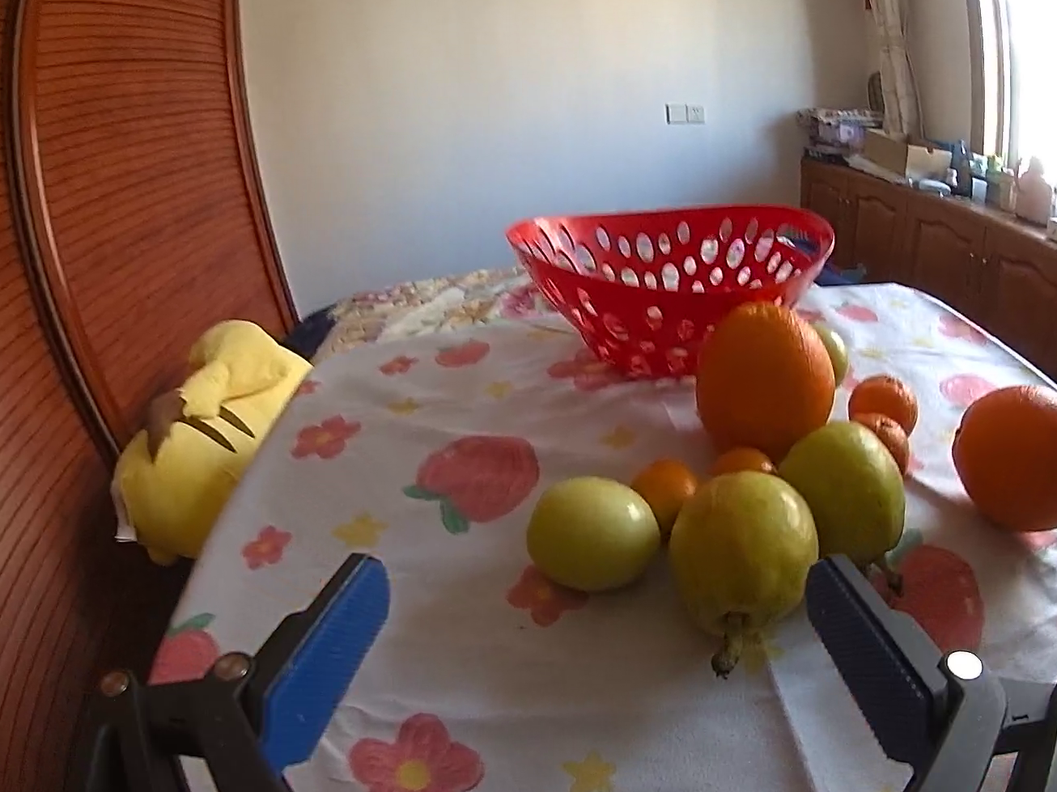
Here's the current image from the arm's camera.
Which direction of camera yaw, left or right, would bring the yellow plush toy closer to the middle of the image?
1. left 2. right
1
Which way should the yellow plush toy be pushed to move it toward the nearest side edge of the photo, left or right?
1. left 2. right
1
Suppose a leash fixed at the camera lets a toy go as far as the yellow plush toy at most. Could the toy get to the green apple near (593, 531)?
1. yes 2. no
1
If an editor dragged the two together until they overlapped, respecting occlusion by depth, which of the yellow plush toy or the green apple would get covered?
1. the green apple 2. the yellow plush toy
2
